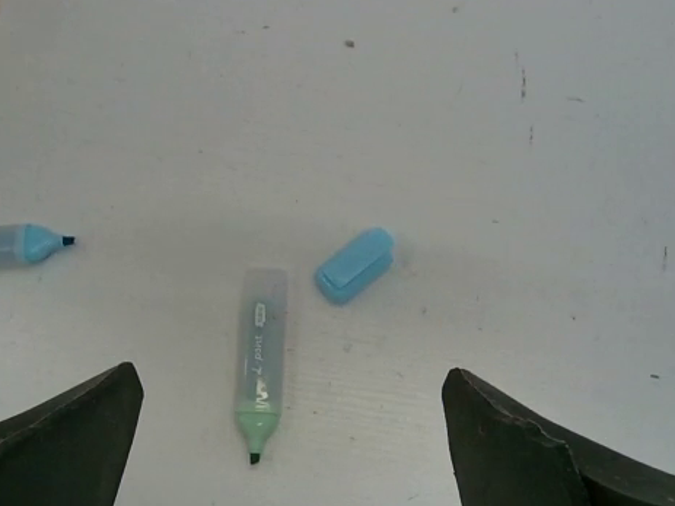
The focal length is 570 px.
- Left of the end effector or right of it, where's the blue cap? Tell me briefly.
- Right.
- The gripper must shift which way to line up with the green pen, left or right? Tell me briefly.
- My answer: left.
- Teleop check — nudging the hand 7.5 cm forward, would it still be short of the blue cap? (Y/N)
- Y
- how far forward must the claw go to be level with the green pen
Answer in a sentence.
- It's 8.8 cm.
